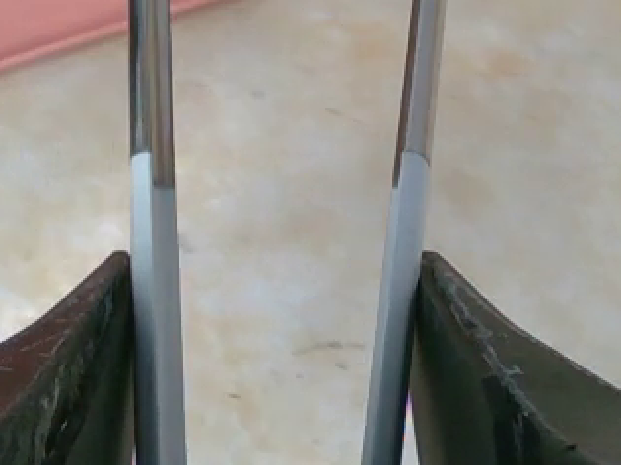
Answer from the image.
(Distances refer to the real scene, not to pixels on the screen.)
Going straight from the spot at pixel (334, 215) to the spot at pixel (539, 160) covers 3.0 inches.
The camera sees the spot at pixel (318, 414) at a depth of 12.6 inches.
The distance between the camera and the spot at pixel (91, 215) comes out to 12.3 inches.
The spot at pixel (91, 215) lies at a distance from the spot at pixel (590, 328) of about 7.4 inches.
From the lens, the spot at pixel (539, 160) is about 12.2 inches away.
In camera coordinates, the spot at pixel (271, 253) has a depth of 12.4 inches.
